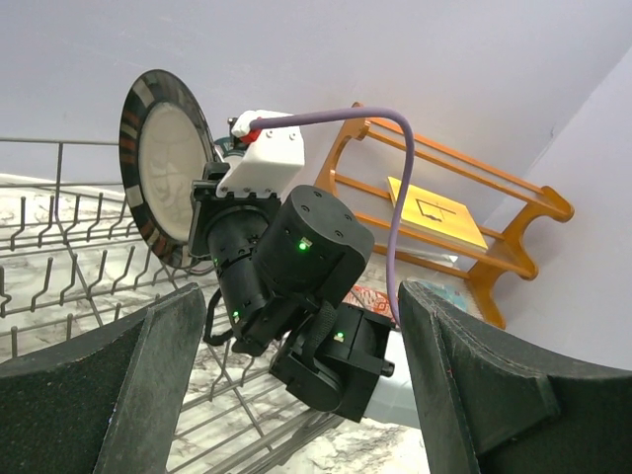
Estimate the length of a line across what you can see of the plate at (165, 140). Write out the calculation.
Physical size ≈ 22.6 cm
Opposite edges: (169, 73), (169, 266)
Size in the image = 266 - 73 = 193 px
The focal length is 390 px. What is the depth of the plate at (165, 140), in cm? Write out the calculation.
Depth = focal length × physical size / size in the image = 390 × 22.6 / 193 = 45.7 cm
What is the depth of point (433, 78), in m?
0.738
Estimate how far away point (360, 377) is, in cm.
27.6
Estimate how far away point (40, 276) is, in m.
0.519
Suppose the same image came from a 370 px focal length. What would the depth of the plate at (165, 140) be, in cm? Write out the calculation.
Depth = focal length × physical size / size in the image = 370 × 22.6 / 193 = 43.3 cm
